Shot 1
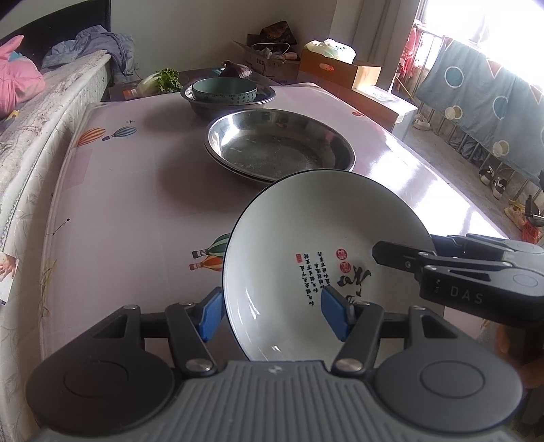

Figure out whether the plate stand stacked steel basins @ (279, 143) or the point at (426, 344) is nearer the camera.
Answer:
point at (426, 344)
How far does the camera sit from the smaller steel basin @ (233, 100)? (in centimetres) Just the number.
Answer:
35.8
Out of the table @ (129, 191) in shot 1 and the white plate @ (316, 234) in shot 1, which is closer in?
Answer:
white plate
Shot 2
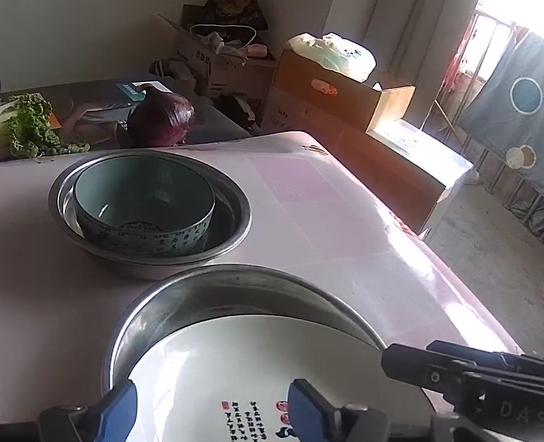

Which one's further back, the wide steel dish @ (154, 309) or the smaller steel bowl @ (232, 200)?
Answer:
smaller steel bowl
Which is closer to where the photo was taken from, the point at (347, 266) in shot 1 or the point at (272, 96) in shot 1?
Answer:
point at (347, 266) in shot 1
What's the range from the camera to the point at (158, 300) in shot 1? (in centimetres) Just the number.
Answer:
18.6
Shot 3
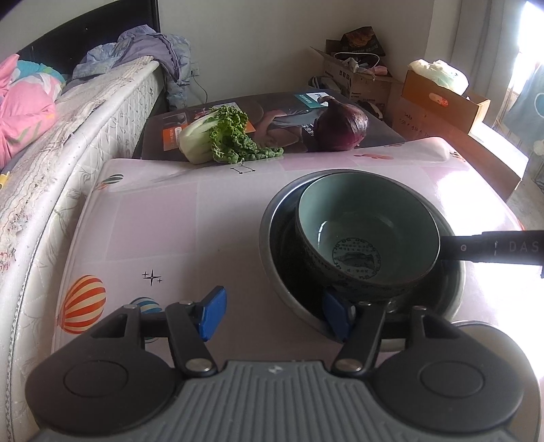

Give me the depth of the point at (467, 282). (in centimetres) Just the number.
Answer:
20.2
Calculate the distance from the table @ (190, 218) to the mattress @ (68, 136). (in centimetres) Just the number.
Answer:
34.6
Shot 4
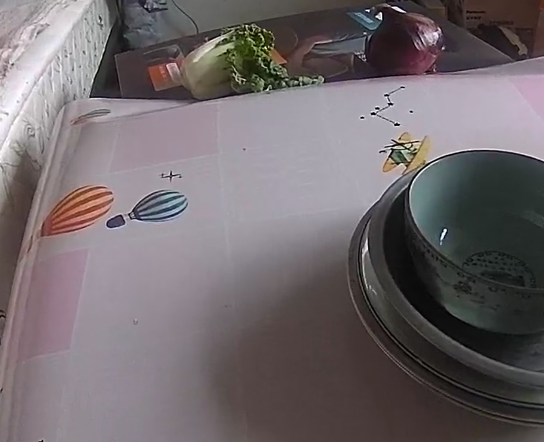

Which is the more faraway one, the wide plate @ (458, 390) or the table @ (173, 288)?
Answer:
table
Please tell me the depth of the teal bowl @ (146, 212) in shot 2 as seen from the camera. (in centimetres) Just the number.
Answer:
35.7
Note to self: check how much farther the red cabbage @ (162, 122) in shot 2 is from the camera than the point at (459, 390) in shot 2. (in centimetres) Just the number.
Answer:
41.2
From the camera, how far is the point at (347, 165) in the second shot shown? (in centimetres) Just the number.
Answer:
110.5
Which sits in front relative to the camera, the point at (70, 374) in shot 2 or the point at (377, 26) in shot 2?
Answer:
point at (70, 374) in shot 2
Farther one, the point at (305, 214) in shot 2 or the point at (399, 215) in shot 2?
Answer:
point at (399, 215) in shot 2
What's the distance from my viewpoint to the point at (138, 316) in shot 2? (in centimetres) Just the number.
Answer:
24.3
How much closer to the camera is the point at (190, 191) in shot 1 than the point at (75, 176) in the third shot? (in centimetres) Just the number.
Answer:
9.4
